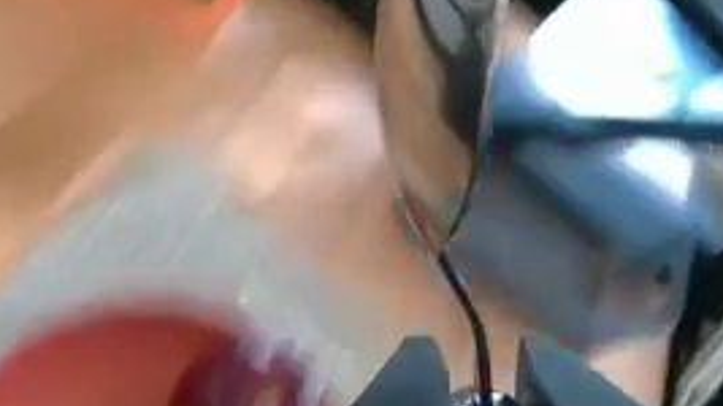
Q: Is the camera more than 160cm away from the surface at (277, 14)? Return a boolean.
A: false
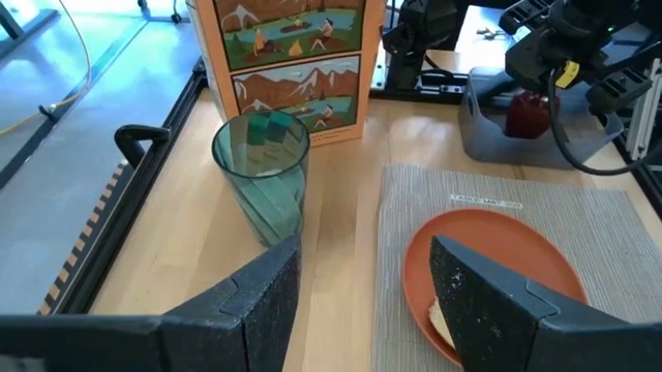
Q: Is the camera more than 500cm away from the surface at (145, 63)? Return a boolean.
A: false
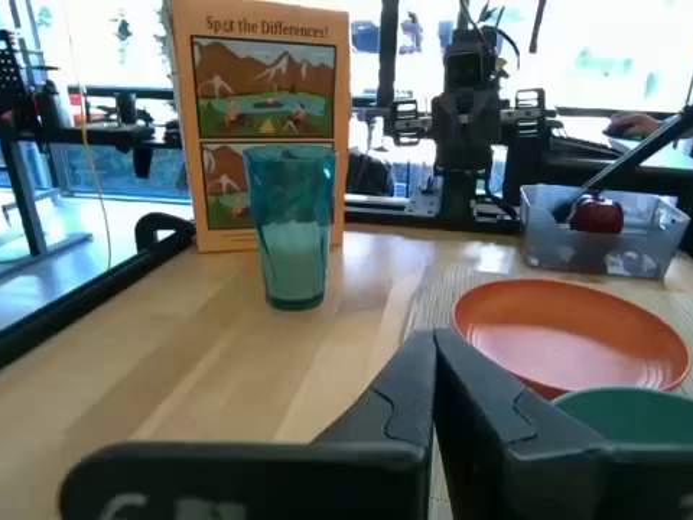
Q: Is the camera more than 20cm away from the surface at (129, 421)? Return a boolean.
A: true
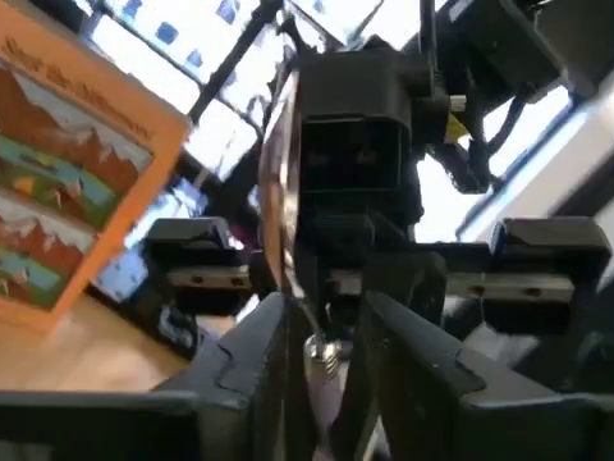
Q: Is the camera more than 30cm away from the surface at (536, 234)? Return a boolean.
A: false
